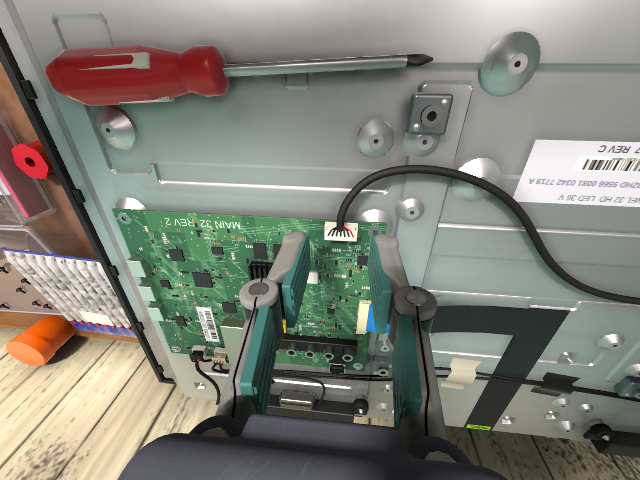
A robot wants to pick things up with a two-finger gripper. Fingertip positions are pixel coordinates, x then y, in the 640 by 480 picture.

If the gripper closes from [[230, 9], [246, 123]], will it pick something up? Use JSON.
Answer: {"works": true}

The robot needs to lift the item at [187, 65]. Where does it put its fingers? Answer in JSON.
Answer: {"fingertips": [[228, 18], [244, 116]]}

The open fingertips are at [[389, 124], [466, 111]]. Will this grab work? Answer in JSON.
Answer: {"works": true}

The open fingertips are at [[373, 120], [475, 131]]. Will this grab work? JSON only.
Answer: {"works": true}

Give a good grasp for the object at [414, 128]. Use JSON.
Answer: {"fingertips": [[385, 126], [464, 126]]}

